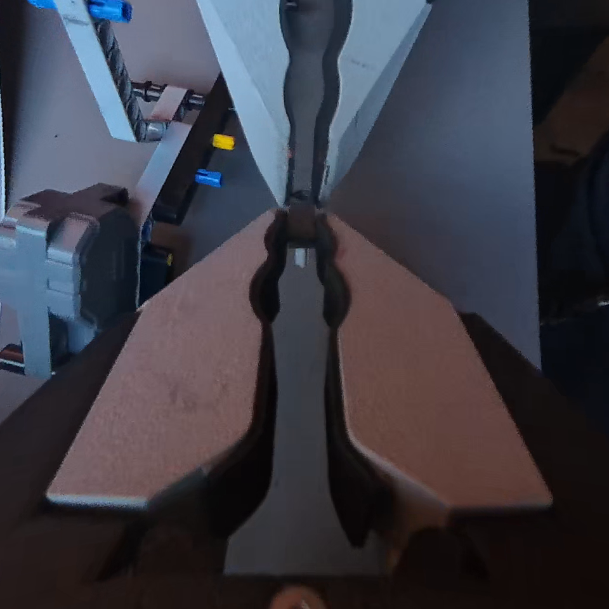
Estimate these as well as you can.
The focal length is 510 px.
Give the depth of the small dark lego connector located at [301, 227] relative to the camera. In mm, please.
143 mm

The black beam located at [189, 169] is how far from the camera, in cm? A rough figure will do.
16 cm

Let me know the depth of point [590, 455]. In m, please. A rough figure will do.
0.07 m

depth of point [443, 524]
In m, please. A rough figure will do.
0.07 m

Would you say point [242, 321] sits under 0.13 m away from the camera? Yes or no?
yes

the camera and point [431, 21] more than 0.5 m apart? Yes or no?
no

